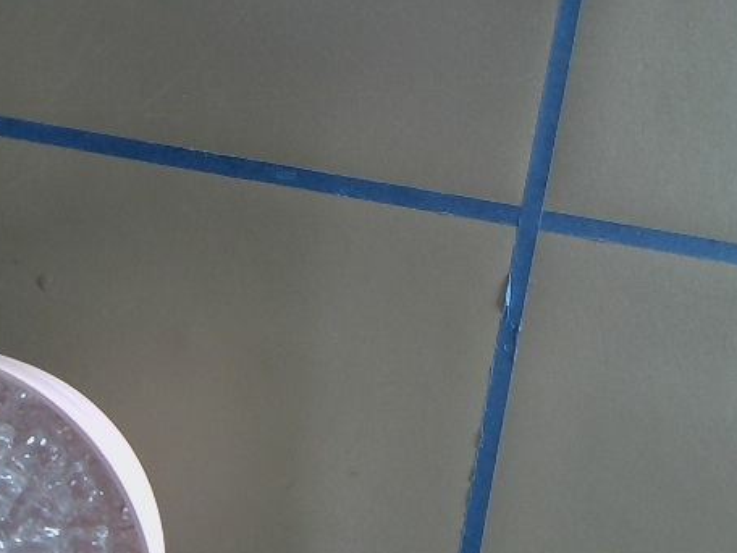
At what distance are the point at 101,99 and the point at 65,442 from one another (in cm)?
16.7

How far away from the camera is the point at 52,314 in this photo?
372 mm

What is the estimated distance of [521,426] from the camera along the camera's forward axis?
378 mm

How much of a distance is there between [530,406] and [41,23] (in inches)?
12.26

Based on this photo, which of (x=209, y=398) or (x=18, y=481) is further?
(x=209, y=398)

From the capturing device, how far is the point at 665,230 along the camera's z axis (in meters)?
0.374

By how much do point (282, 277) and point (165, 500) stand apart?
5.00 inches

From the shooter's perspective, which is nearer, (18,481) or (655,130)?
(18,481)

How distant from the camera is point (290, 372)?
1.232 feet

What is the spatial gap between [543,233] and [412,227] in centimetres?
6.5

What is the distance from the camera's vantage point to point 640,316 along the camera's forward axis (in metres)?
0.376

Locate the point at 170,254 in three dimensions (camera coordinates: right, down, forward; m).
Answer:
(-0.100, -0.011, 0.372)

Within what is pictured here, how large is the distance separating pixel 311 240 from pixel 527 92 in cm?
13.0

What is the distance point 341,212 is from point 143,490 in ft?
0.518

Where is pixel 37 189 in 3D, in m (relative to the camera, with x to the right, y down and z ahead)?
(-0.167, -0.044, 0.370)

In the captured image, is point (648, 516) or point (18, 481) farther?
point (648, 516)

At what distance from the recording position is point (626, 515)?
381 mm

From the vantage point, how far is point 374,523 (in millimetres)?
379

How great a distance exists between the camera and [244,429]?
0.376m

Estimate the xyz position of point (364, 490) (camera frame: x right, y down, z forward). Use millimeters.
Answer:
(-2, 107, 379)

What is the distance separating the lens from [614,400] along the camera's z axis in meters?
0.378
